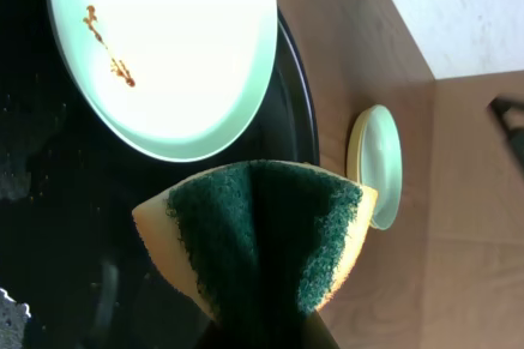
Across, is the sponge at (252, 232) bigger than 0.02 m?
[a] No
[b] Yes
[b]
Which one is more in the foreground, the sponge at (252, 232) or the plate at (167, 19)?
[a] the sponge
[b] the plate
[a]
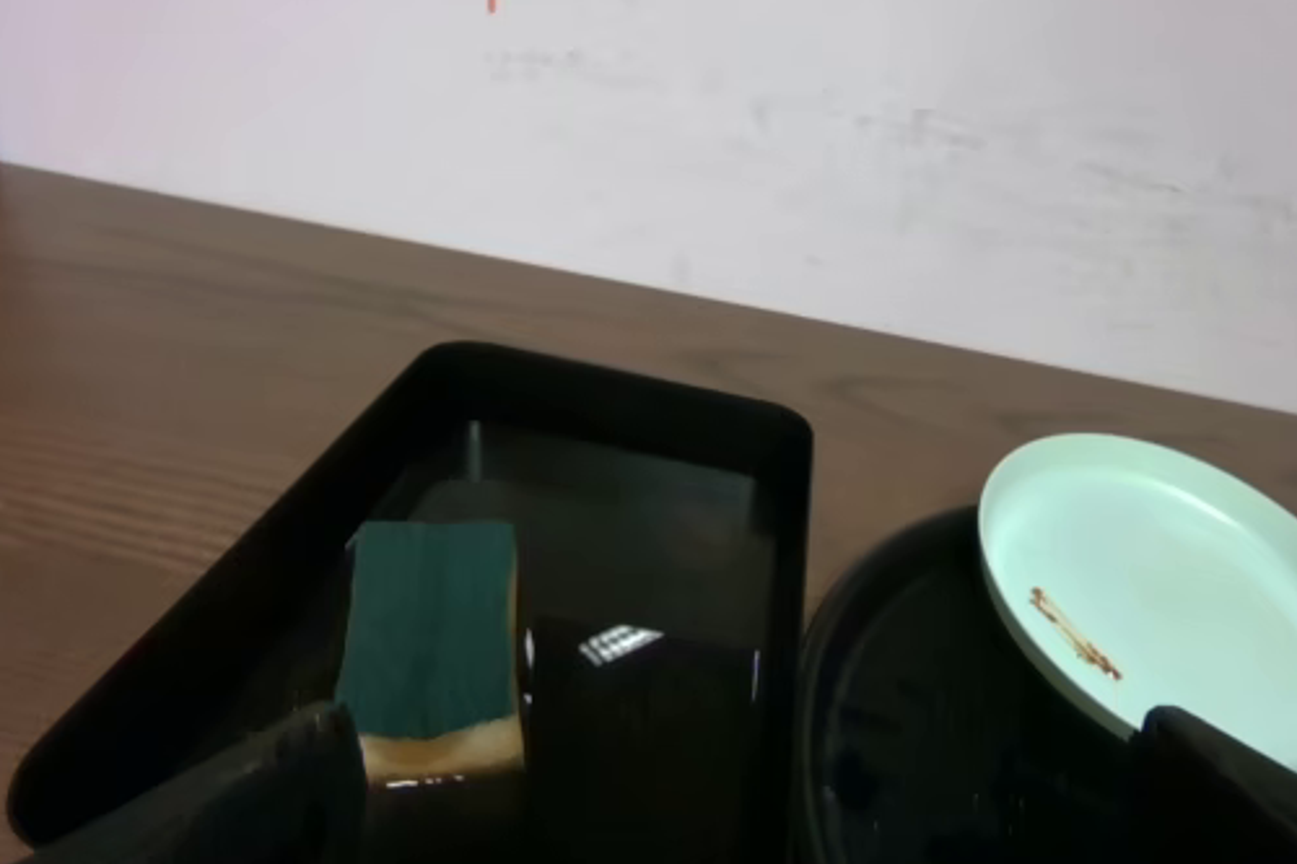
Which one is more in the foreground, the plate at (1181, 598) or the sponge at (424, 686)?
[a] the plate
[b] the sponge
[b]
